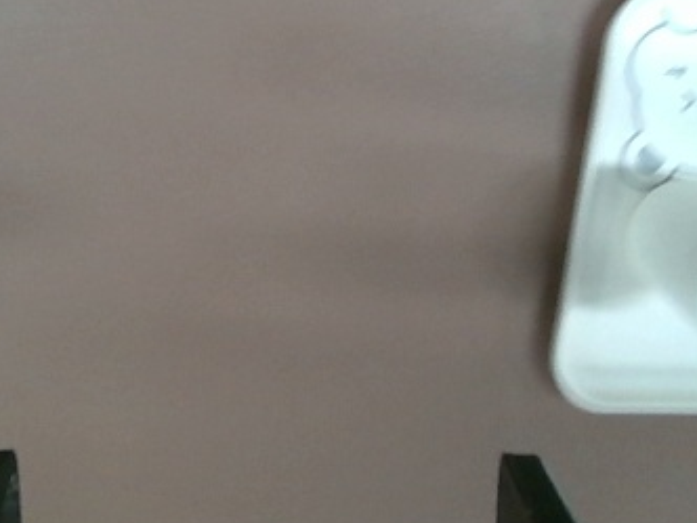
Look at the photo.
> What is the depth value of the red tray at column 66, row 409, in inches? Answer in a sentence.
The camera can't see the red tray from here.
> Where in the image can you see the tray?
column 681, row 383
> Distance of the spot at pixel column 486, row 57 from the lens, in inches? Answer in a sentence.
The spot at pixel column 486, row 57 sits about 15.0 inches away.
